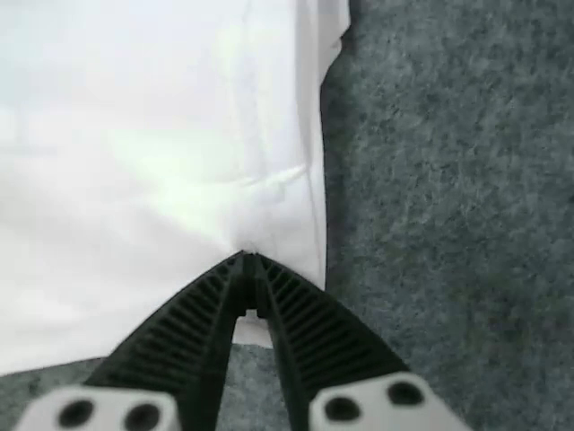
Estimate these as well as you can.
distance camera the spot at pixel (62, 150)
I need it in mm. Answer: Approx. 121 millimetres.
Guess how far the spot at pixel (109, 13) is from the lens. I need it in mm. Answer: Approx. 118 millimetres.
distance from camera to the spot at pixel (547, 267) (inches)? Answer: Approx. 5.5 inches.
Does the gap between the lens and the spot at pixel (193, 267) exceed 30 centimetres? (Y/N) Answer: N.
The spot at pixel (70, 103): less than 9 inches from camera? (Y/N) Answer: Y.
